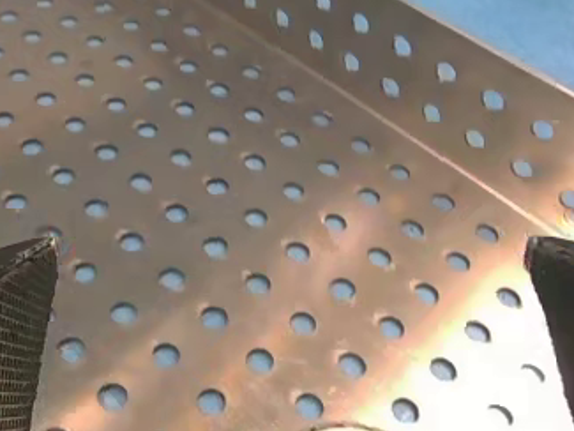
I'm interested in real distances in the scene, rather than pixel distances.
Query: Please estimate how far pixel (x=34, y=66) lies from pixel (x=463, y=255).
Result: roughly 15.3 centimeters
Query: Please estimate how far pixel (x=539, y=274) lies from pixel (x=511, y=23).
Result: roughly 19.6 centimeters
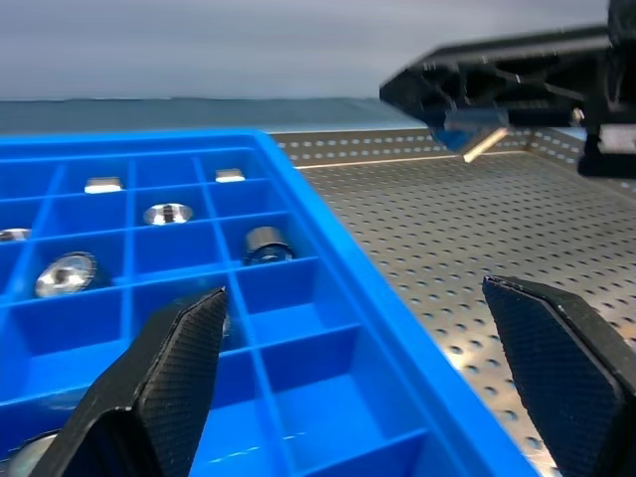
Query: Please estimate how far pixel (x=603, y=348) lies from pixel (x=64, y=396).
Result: roughly 16.4 centimeters
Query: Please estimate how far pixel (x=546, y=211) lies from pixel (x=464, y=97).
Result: roughly 37.1 centimeters
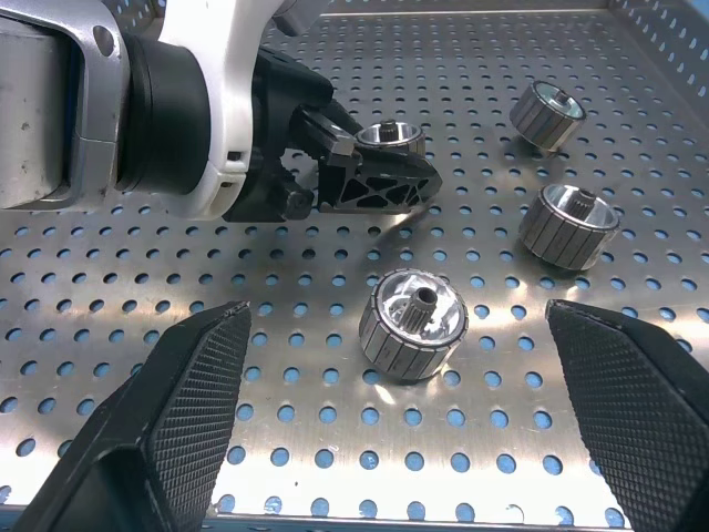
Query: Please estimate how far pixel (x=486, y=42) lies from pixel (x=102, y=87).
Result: roughly 36.1 centimeters
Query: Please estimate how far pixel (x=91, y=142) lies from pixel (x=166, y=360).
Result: roughly 8.0 centimeters
